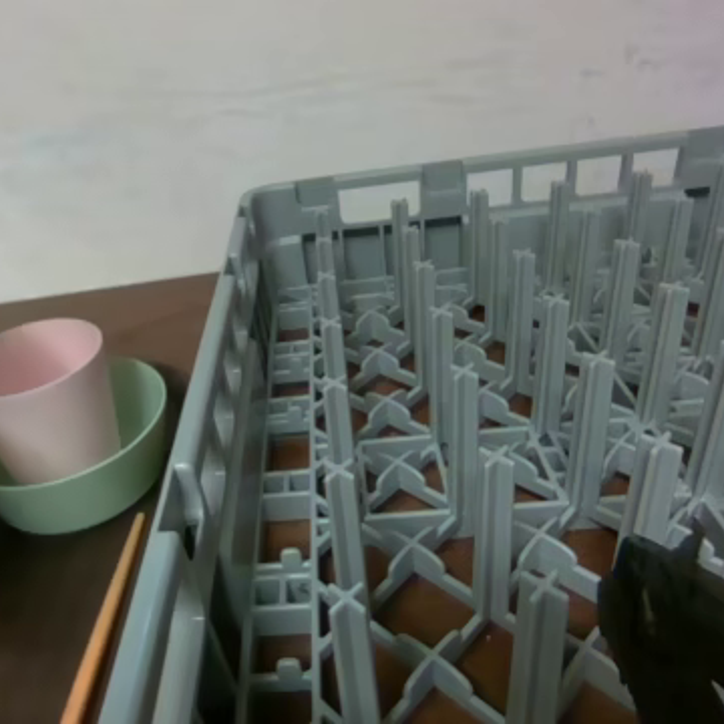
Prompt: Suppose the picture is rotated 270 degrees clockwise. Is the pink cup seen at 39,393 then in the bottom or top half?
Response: Bottom

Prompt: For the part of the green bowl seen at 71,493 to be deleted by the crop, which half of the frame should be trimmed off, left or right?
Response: Left

